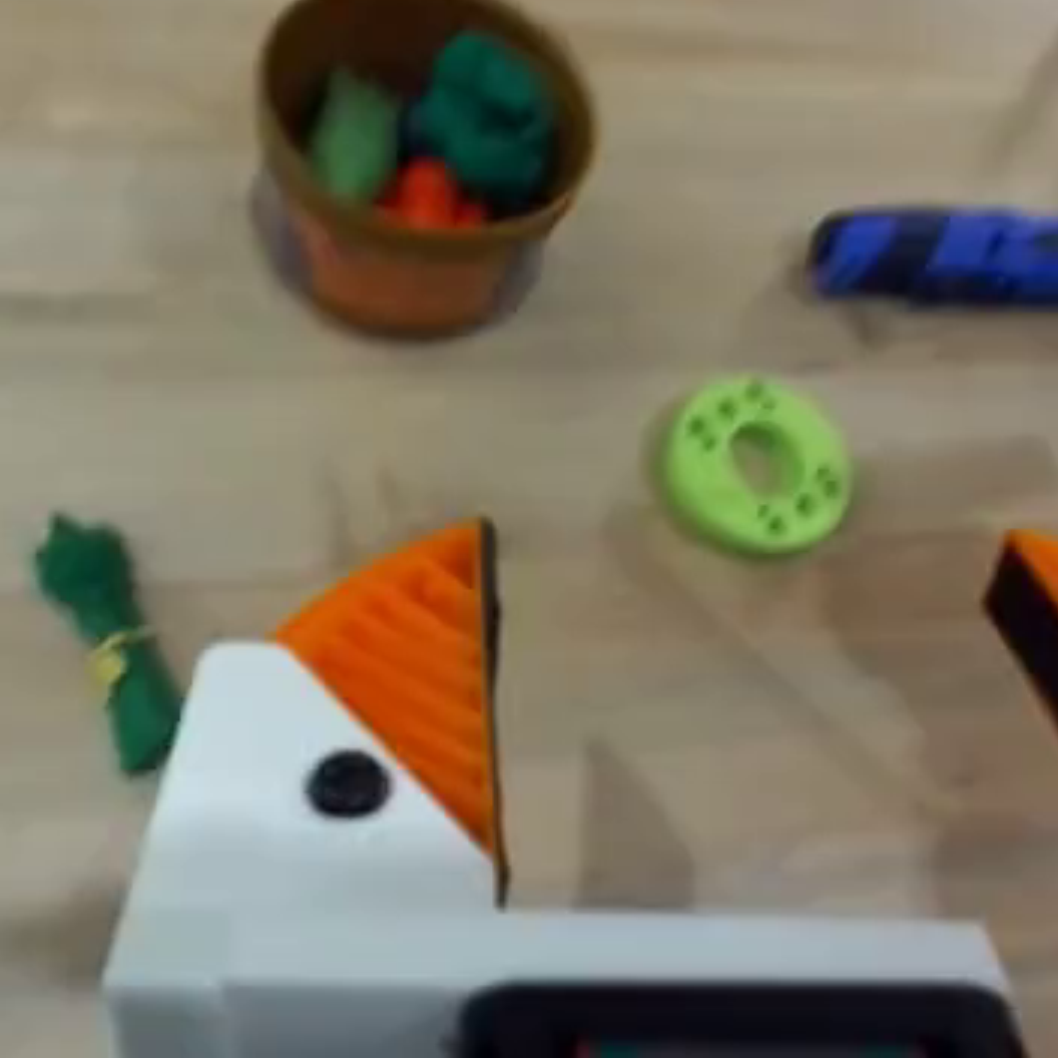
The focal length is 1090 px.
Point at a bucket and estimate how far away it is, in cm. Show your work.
Pixel: (410, 281)
Endpoints: (262, 157), (590, 157)
Size in pixels = 590 - 262 = 328 px
Physical size ≈ 13.6 cm
Depth = focal length · physical size / size in pixels = 1090 · 13.6 / 328 = 45.2 cm
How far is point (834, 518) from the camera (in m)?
0.501
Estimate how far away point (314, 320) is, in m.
0.502
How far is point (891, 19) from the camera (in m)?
0.682
